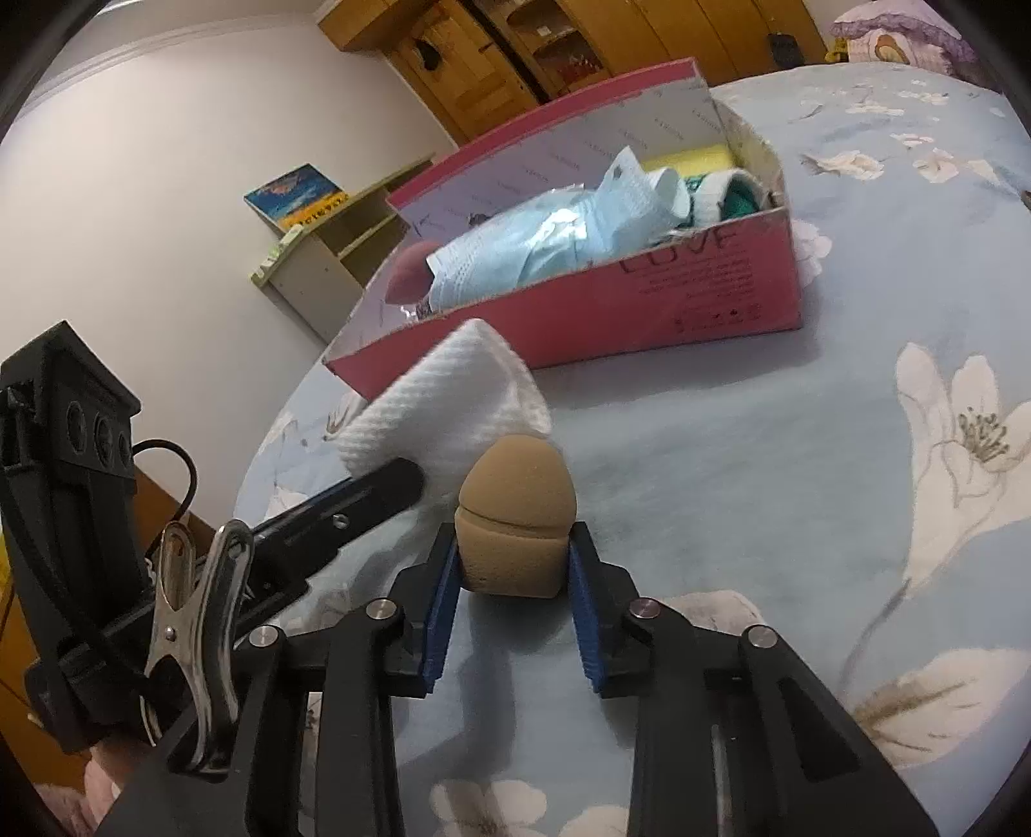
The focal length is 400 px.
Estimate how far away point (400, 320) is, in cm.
30.7
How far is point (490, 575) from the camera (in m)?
0.11
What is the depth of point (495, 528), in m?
0.11
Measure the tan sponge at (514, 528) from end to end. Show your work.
Physical span ≈ 4.7 cm
Edges: (509, 596), (521, 434)
Apparent span = √((521 − 509)² + (596 − 434)²) = 162 px
